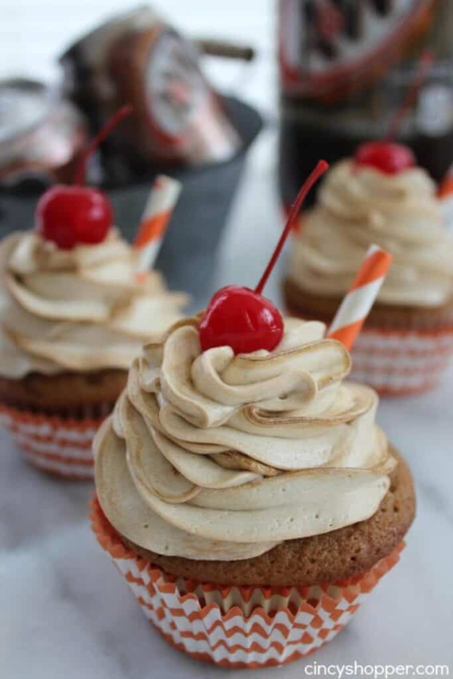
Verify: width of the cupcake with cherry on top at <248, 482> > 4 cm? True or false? True.
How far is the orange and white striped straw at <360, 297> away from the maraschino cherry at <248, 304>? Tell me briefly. approx 3.8 cm
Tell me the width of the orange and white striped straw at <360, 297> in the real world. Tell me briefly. Something like 0.7 cm.
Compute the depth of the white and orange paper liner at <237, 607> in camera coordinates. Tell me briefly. Estimated at 26.7 cm.
